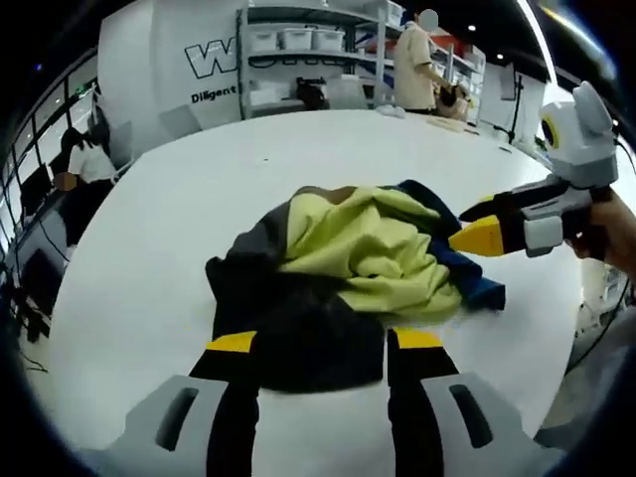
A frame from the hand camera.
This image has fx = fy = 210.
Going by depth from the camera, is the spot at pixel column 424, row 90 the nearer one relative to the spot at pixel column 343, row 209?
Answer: no
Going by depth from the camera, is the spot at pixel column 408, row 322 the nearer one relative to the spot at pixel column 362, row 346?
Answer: no
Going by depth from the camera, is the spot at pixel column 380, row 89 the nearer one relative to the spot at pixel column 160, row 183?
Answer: no
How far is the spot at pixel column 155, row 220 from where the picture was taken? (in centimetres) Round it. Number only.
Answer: 26
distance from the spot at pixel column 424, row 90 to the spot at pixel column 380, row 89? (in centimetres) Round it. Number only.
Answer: 118
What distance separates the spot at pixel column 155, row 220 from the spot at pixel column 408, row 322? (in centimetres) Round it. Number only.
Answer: 37
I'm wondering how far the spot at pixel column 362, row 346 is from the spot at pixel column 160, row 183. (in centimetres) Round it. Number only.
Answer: 49
